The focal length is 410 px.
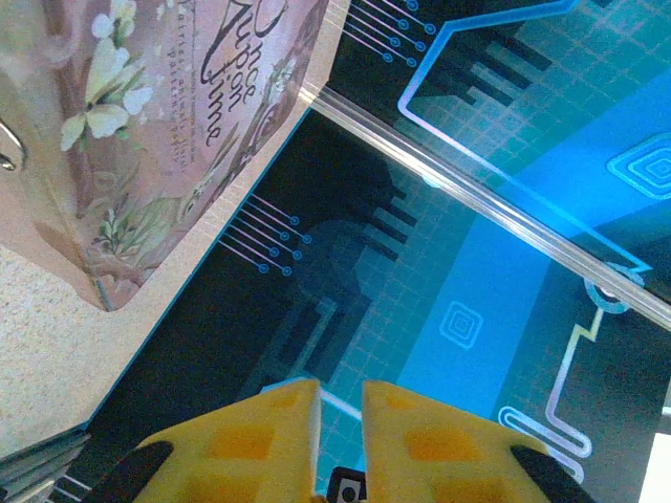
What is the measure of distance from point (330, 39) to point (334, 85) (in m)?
0.178

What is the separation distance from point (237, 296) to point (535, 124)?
1.906 feet

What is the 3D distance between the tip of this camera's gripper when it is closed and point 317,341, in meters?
0.659

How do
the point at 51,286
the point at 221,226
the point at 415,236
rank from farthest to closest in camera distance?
1. the point at 415,236
2. the point at 221,226
3. the point at 51,286

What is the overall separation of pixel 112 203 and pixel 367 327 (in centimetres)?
66.8

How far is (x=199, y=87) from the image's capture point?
140 millimetres

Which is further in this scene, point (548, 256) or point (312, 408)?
point (548, 256)

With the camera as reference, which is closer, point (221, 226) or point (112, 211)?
point (112, 211)

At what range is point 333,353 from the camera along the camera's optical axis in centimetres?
74.0

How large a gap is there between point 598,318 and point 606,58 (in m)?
0.569

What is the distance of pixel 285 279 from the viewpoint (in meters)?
0.754

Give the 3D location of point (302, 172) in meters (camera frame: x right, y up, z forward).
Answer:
(-0.065, 0.156, 0.812)

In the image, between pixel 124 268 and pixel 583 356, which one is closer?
pixel 124 268

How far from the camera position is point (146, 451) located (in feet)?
0.198

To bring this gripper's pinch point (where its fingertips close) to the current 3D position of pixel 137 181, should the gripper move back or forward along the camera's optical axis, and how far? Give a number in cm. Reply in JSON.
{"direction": "forward", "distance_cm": 4.2}

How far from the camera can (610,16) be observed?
0.480 metres

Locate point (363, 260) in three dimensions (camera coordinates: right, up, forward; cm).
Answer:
(5.4, -1.8, 79.4)

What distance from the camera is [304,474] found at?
6.2 centimetres

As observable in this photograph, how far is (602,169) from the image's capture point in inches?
26.38

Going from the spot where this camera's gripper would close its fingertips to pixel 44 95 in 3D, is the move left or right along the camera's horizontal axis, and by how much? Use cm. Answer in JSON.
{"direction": "left", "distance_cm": 5.9}

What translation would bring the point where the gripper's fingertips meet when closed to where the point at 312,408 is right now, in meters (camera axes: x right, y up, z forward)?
(-0.005, 0.005, -0.017)

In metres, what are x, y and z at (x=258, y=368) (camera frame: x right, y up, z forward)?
(-0.133, -0.204, 0.707)

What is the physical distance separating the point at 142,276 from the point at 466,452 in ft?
0.549

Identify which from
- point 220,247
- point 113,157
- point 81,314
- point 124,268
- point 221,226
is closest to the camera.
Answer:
point 113,157

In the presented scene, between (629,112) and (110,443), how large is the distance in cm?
91.2

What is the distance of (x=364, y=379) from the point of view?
739mm

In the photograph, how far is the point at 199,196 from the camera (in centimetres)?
20.0
